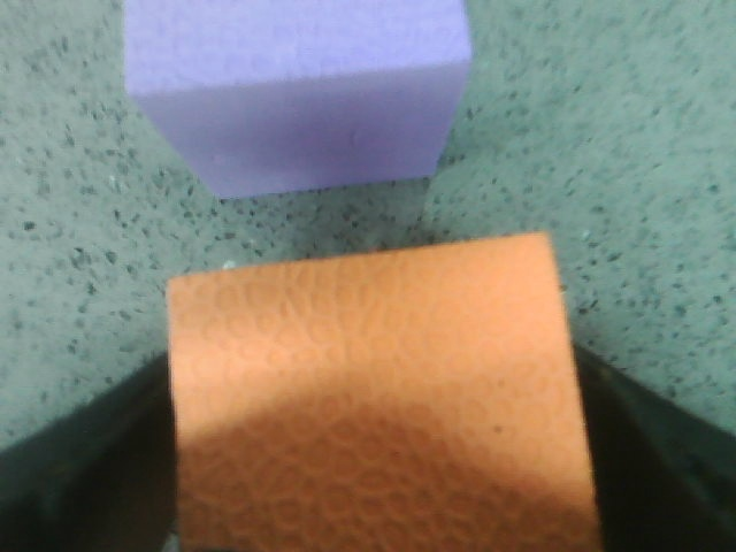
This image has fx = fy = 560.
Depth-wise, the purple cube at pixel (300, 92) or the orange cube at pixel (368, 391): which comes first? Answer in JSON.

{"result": "orange cube"}

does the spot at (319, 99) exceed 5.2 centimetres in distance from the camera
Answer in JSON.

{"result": true}

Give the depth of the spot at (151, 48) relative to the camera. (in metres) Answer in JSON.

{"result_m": 0.099}

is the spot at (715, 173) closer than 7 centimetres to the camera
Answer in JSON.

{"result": false}

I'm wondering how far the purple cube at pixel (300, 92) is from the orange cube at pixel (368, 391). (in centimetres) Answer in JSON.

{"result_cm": 5.5}

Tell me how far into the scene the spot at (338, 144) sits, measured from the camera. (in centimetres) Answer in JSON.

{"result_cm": 12.7}

